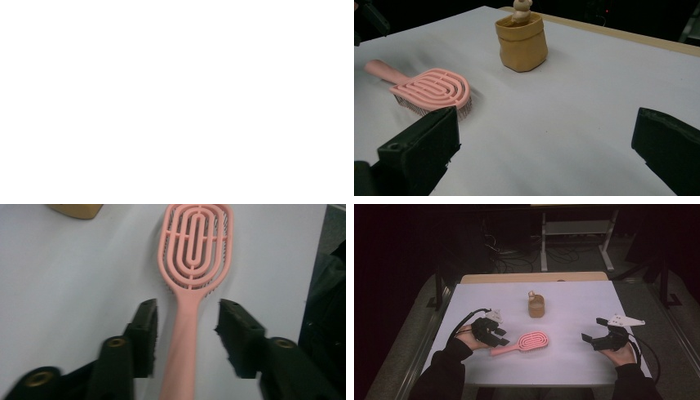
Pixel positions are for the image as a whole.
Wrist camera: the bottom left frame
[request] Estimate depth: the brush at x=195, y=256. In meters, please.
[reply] Approximately 0.182 meters.
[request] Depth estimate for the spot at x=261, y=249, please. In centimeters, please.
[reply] Approximately 22.4 centimeters.
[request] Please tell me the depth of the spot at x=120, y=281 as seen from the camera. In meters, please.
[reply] Approximately 0.202 meters.
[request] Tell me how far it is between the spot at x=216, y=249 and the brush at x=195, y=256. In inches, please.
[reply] Approximately 0.9 inches.
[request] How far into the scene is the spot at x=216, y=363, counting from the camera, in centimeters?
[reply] Approximately 18.5 centimeters.
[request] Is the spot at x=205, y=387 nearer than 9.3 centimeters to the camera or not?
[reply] No.
